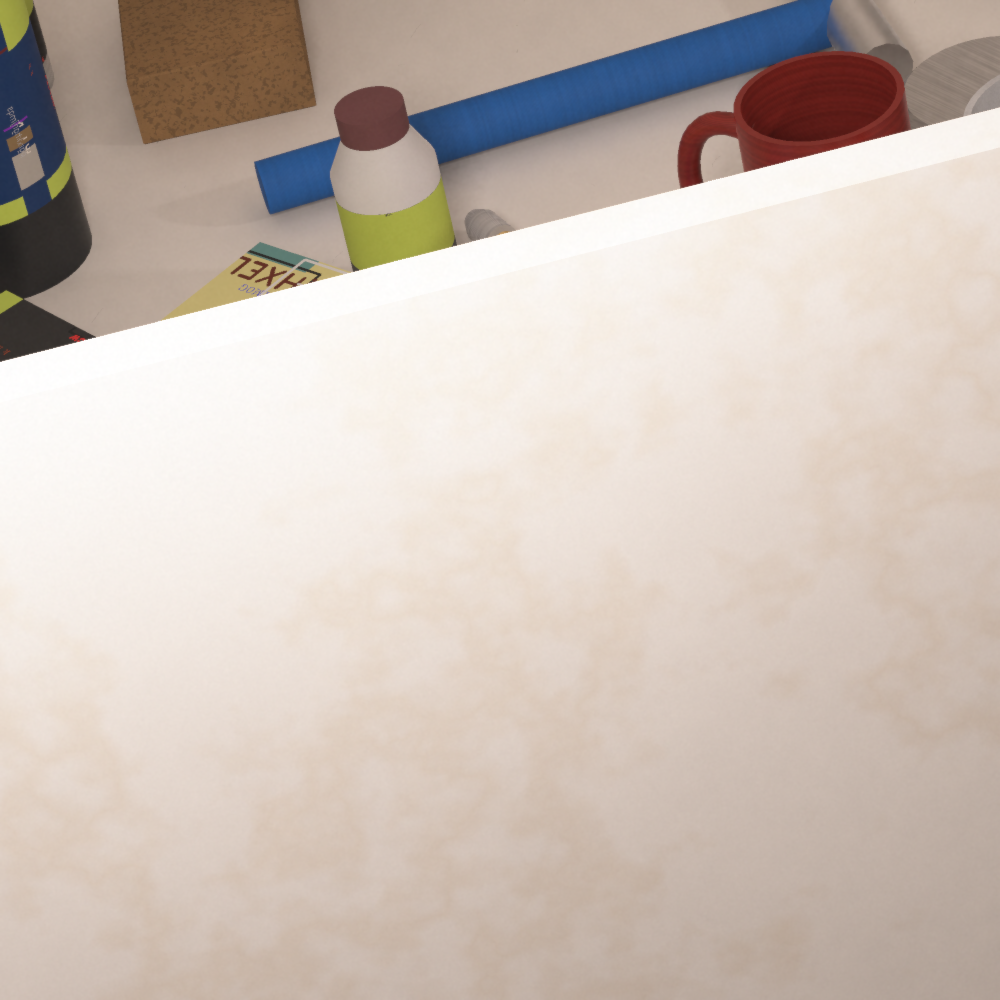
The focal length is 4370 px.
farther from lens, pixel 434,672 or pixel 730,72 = pixel 730,72
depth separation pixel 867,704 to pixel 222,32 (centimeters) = 70
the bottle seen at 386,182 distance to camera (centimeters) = 184
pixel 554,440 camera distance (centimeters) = 126
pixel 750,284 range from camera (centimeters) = 124
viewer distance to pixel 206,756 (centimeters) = 131
